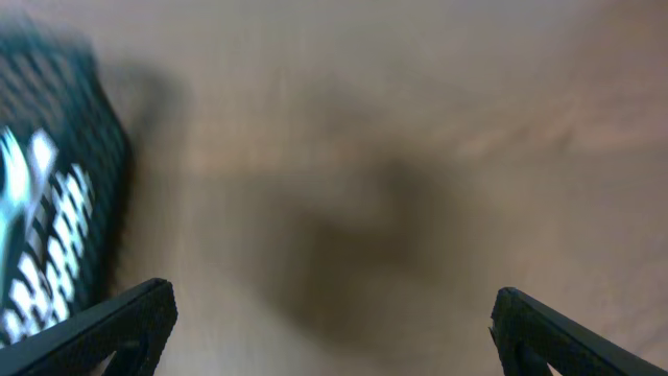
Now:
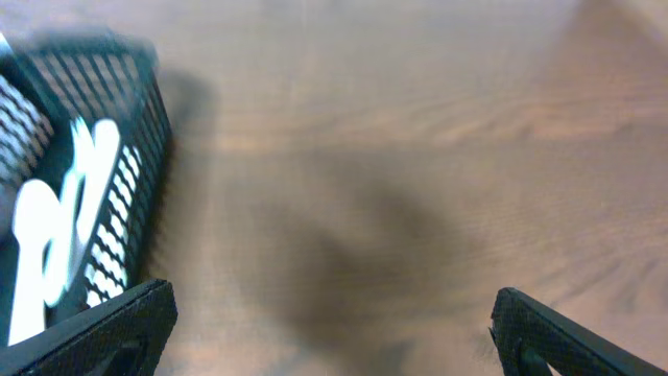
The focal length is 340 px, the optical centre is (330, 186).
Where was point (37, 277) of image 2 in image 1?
out of view
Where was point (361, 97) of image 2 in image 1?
[364, 97]
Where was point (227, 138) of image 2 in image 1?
[199, 152]
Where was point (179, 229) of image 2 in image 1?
[138, 276]
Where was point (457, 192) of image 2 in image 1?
[481, 221]
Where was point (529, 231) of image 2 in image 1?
[568, 271]
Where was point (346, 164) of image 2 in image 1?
[345, 185]
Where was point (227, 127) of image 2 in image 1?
[199, 138]
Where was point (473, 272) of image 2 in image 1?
hidden
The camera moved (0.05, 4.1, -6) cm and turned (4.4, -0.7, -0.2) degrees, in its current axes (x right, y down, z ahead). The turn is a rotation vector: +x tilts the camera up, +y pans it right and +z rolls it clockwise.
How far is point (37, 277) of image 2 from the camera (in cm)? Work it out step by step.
Match in image 1: out of view, so can't triangulate
Depth ≈ 24.2 cm
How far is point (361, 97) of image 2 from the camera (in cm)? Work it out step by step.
Match in image 1: (364, 97)
Lens distortion: small
With the camera's turn undone = (364, 97) rotated by (-4.4, 0.7, 0.2) degrees = (368, 124)
Disparity in y = 124 - 97 = 27 px
Pixels from centre = 124 - 186 = -62 px
Depth = (focal length * move down - pixels from centre * move ahead) / disparity = (340 * 4.1 - (-62) * (-6)) / 27 = (1394 - 372) / 27 = 1022 / 27 = 37.9 cm
